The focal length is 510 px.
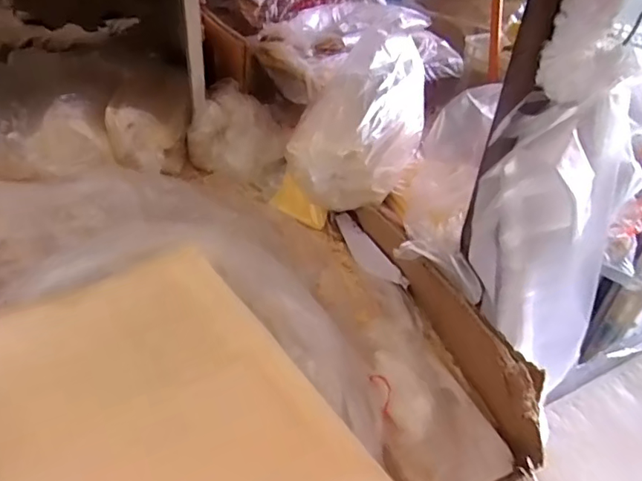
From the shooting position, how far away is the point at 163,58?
1.08m

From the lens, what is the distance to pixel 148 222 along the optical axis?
2.609ft

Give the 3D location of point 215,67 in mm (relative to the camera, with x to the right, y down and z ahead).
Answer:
(-232, -382, 1110)

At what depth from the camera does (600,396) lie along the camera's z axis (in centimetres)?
86.1

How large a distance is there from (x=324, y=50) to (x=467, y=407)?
2.262 feet

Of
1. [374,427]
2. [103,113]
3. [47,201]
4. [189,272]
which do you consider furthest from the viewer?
[103,113]

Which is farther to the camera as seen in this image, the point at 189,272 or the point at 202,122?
the point at 202,122

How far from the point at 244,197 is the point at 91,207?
25.1 centimetres

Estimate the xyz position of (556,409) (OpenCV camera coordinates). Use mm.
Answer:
(383, 275, 844)

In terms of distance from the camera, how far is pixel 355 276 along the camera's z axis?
768 millimetres

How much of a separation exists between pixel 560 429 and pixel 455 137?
1.583 feet

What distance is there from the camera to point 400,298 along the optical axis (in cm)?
72.2

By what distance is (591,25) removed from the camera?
1.383 feet

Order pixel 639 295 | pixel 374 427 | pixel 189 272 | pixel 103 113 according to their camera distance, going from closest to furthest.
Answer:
pixel 374 427, pixel 189 272, pixel 103 113, pixel 639 295

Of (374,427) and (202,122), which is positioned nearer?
(374,427)

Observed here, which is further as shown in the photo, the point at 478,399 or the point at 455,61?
the point at 455,61

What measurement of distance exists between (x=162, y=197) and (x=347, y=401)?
484mm

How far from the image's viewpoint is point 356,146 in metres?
0.69

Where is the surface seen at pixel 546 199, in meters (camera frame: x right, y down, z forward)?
(0.194, -0.036, 0.445)

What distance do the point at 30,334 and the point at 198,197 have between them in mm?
358

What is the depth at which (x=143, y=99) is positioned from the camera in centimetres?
96.5

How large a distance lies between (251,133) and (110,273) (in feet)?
1.24

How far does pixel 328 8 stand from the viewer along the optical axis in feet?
3.39
